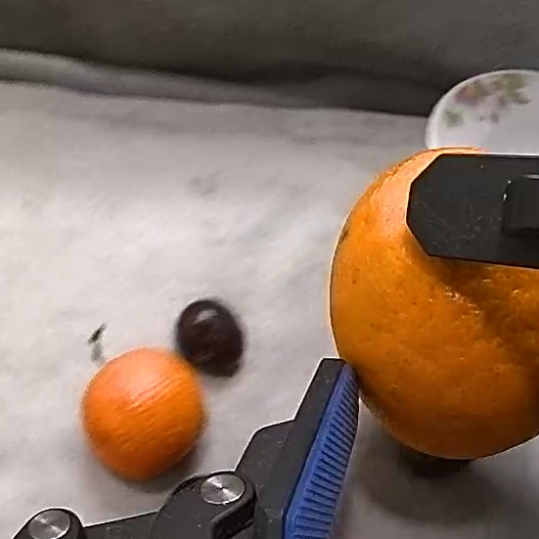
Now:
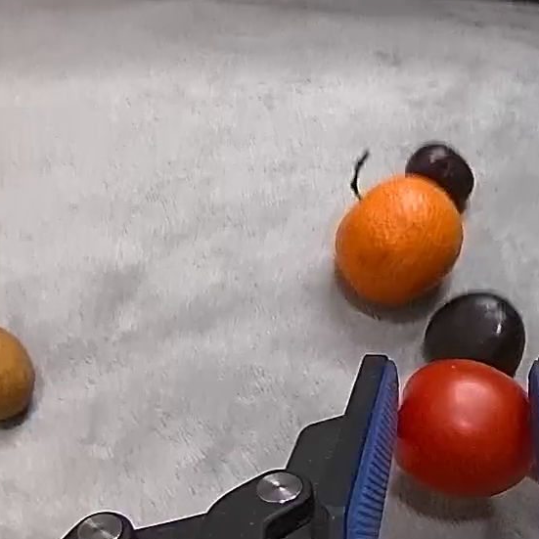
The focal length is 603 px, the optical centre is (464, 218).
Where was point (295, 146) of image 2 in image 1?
[83, 289]
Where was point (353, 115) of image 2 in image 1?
[148, 255]
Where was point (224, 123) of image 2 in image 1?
[24, 259]
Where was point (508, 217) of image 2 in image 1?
[284, 381]
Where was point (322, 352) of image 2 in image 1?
hidden
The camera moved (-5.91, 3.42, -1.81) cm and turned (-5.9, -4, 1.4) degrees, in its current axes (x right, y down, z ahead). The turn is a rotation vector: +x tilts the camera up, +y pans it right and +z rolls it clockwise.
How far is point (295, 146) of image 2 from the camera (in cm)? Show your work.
Same point in image 1: (83, 289)
Lens distortion: too large to triangulate
Depth ≈ 20.6 cm
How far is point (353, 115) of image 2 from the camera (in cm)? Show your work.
Same point in image 1: (148, 255)
Lens distortion: too large to triangulate
Depth ≈ 22.3 cm
